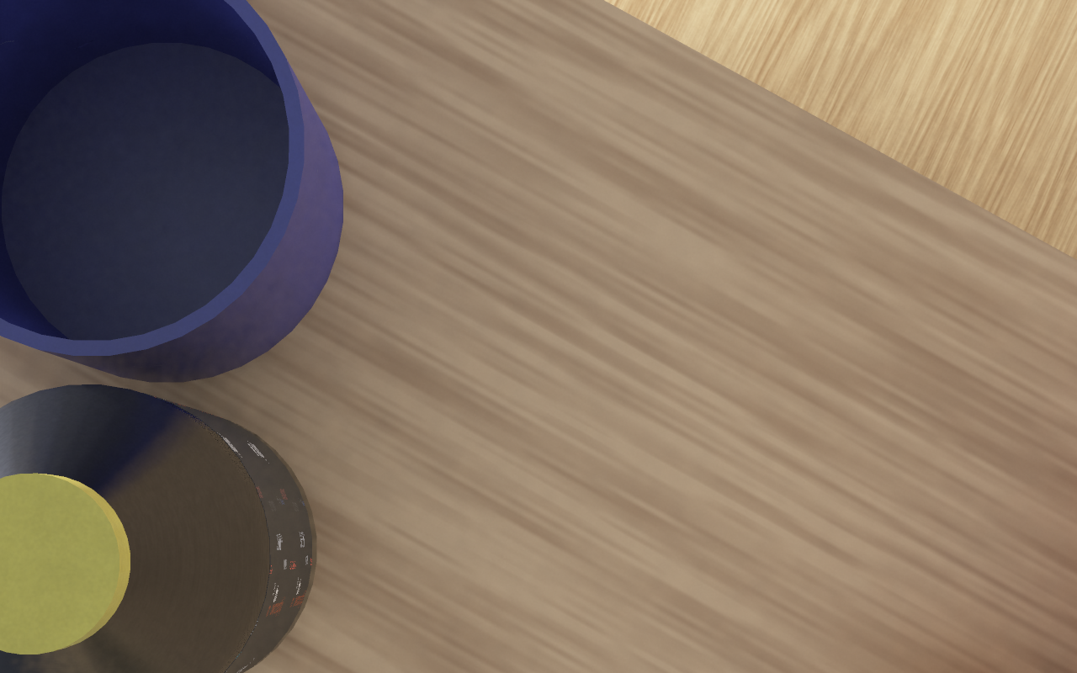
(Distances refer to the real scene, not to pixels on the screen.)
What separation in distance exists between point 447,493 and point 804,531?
8.4 centimetres

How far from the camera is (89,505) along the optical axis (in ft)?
1.591

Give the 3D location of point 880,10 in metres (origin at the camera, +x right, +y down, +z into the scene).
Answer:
(0.140, -0.134, 1.202)

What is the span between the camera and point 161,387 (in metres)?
0.686

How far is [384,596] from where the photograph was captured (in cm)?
68.3

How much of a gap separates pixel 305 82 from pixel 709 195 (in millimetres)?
99

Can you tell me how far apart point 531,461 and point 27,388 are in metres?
0.119

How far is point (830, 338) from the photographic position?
2.252 ft

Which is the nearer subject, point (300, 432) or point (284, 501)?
point (284, 501)

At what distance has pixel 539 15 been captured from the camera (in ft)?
2.267

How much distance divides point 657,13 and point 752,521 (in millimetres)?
547

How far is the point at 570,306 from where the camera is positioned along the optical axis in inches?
27.04

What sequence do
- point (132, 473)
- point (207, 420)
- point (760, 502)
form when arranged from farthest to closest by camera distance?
point (760, 502) > point (207, 420) > point (132, 473)

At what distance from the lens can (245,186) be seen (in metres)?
0.684

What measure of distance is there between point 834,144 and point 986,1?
0.534 metres

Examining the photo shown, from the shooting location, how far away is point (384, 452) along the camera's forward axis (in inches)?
26.96

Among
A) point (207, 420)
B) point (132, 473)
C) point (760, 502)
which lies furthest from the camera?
point (760, 502)

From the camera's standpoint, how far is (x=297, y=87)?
57.8 cm

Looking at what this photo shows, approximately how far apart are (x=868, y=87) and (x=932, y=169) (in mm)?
42

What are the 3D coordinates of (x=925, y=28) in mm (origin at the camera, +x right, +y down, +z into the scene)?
(159, -127, 1201)

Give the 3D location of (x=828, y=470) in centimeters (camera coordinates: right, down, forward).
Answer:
(6.8, 3.1, 68.4)

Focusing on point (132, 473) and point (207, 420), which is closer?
point (132, 473)

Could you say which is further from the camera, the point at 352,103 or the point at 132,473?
the point at 352,103
